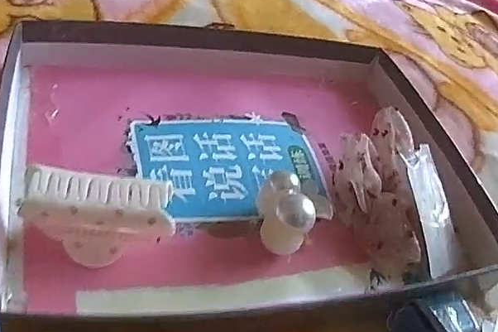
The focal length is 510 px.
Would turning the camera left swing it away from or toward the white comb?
toward
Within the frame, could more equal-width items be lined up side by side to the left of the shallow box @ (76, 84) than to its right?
no
